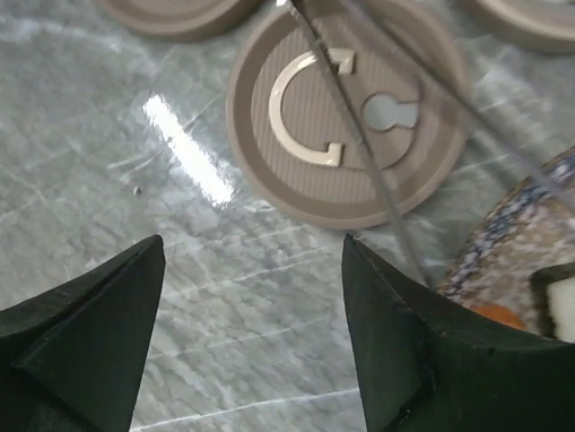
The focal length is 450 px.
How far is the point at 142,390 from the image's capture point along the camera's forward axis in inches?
10.80

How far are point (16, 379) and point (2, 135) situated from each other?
10.23 inches

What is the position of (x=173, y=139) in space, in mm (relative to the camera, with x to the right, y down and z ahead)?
(-65, -43, 247)

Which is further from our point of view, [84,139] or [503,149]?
[84,139]

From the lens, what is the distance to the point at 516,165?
21.5 centimetres

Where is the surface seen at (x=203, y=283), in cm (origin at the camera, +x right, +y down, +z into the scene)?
(-4.8, 3.8, 25.6)

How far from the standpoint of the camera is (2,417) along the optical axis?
0.06 m

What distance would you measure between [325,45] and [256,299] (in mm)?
139

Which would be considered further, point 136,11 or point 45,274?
point 45,274

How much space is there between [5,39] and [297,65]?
189 mm

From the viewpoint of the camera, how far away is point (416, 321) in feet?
0.27

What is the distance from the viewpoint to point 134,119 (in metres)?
0.25

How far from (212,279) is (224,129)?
8.5 cm

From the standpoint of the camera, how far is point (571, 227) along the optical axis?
0.666ft

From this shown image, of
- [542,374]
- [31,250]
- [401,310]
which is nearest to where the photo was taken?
[542,374]

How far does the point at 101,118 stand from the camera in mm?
253

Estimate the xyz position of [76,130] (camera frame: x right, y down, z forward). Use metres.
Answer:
(-0.127, -0.051, 0.258)

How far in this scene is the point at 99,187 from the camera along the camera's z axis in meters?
0.26

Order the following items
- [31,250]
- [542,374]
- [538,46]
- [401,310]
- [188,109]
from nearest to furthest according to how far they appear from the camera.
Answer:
[542,374] → [401,310] → [538,46] → [188,109] → [31,250]

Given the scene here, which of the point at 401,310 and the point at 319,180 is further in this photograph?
the point at 319,180

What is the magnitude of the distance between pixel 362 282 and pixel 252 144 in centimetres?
12.5

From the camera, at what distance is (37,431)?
0.07m

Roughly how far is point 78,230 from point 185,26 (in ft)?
0.46
